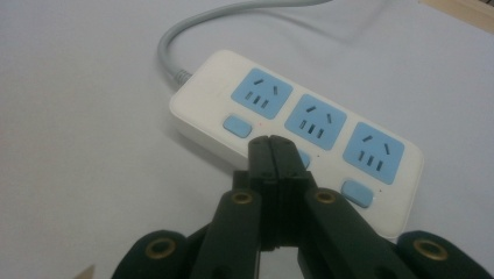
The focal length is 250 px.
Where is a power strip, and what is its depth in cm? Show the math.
Location: (237, 104)
Opposite edges: (186, 85), (413, 198)
Apparent size = √((413 − 186)² + (198 − 85)²) = 254 px
Physical size ≈ 16.4 cm
Distance from the camera = focal length × physical size / apparent size = 250 × 16.4 / 254 = 16.1 cm
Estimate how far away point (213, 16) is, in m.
0.251
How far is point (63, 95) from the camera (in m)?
0.200
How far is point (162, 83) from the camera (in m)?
0.212
